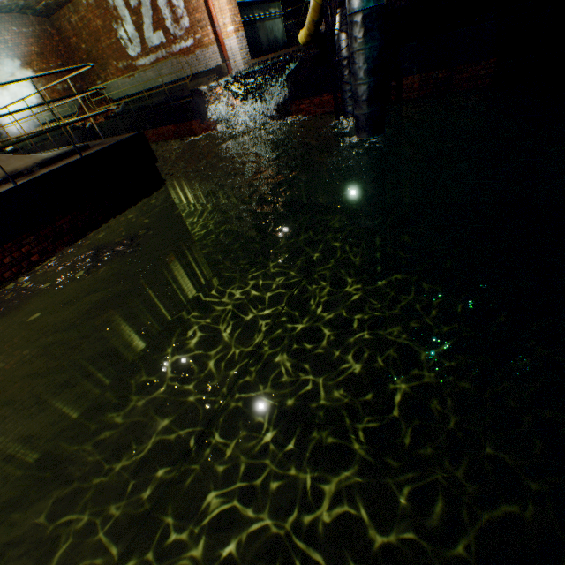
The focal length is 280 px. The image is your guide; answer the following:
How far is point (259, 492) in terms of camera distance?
5.23 metres

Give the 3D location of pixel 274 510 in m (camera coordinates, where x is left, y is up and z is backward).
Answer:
(0.15, -4.01, -4.96)

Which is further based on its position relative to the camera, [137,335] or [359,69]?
[137,335]

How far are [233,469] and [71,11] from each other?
20.0m

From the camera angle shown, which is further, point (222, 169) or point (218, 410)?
point (222, 169)

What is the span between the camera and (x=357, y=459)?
5.08m

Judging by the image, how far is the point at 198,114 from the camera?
1088cm

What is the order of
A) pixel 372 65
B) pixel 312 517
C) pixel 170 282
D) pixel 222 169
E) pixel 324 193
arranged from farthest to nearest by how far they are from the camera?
pixel 222 169, pixel 324 193, pixel 170 282, pixel 372 65, pixel 312 517

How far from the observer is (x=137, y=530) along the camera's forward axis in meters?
5.01

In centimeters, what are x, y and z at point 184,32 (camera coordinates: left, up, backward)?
(392, 1006, -1136)

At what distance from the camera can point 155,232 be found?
7113mm

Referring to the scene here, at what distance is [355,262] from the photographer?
29.9ft

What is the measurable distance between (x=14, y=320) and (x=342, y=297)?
739cm

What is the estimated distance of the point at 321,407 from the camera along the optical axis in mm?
5949

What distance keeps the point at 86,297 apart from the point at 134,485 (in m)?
3.87

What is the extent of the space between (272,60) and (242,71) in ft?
4.22

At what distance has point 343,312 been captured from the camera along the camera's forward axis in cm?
802

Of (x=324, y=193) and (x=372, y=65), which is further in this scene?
(x=324, y=193)

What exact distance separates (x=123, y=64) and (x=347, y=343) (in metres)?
16.7

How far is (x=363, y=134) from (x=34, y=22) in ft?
59.8

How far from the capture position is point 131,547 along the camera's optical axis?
4.91 m

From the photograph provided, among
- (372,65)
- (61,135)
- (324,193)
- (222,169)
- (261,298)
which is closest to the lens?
(372,65)

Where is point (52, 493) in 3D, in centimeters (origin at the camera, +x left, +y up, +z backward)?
(440, -405, -541)
